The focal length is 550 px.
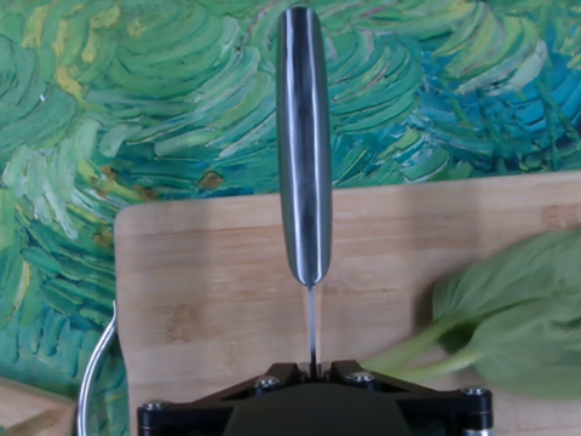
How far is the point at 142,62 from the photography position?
1.047 feet

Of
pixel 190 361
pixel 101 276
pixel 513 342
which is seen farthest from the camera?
pixel 101 276

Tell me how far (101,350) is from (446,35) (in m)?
0.259

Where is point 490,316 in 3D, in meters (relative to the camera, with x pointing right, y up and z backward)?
(0.099, -0.049, -0.266)

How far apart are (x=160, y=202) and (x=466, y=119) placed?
6.97 inches

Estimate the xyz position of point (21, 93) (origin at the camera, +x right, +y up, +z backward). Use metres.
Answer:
(-0.151, 0.069, -0.318)

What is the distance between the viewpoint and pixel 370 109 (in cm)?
31.3

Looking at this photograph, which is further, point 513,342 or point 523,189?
point 523,189

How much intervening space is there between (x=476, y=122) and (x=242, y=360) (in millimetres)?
185

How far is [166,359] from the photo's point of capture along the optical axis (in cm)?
28.3

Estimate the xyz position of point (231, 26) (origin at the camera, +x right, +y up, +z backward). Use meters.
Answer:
(-0.034, 0.111, -0.321)

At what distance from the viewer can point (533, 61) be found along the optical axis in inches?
12.34

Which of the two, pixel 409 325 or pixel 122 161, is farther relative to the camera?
pixel 122 161

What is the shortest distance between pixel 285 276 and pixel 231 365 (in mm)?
52

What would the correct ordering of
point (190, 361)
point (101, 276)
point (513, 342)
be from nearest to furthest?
point (513, 342) < point (190, 361) < point (101, 276)

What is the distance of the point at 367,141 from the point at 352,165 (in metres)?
0.017

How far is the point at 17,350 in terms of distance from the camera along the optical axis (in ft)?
0.993

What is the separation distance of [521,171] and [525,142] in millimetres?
18

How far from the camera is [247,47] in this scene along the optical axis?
0.319 meters

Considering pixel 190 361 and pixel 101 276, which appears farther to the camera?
pixel 101 276

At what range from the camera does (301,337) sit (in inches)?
11.06

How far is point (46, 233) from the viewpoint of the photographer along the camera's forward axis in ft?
1.010

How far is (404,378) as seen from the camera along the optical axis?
270mm
